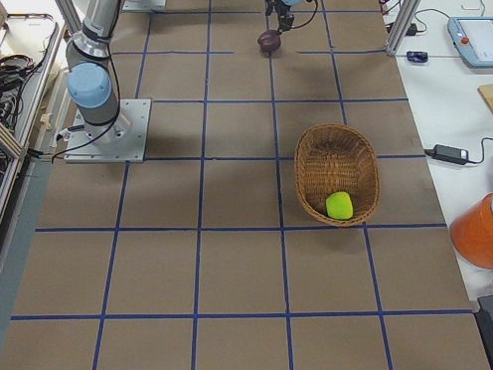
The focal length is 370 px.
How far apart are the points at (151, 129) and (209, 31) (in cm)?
52.3
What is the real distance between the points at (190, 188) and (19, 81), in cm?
171.3
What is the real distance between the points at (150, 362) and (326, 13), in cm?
142.3
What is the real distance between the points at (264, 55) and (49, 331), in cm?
114.2
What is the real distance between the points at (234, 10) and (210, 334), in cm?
126.9
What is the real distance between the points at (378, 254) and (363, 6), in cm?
108.9
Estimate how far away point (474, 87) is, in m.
1.426
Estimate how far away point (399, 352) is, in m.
0.899
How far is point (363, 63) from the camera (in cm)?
138.9
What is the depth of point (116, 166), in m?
1.169
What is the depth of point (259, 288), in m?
0.978
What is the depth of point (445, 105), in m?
1.384
